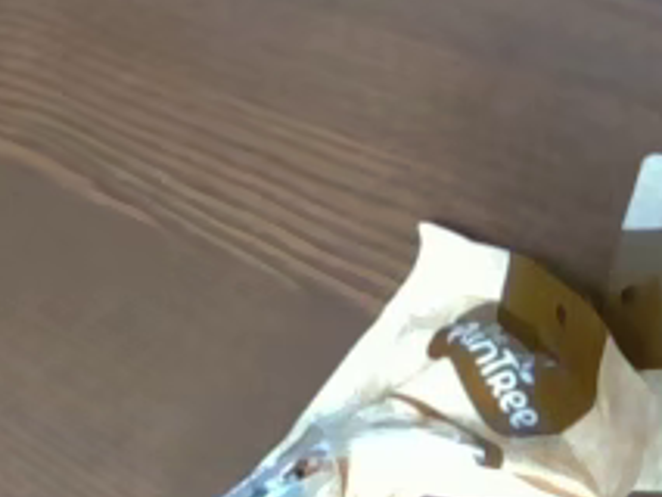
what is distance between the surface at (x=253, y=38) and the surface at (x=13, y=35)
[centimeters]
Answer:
About 14.2 centimeters.
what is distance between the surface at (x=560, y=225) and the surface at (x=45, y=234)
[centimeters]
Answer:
About 24.5 centimeters.
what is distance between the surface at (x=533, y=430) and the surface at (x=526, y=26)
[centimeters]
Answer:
About 21.9 centimeters.
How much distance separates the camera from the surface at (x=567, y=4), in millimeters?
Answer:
It's about 508 millimeters away.
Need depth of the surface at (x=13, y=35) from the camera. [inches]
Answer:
The surface at (x=13, y=35) sits about 21.9 inches away.
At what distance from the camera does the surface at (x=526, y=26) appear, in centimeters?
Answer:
I'd estimate 50.6 centimeters.
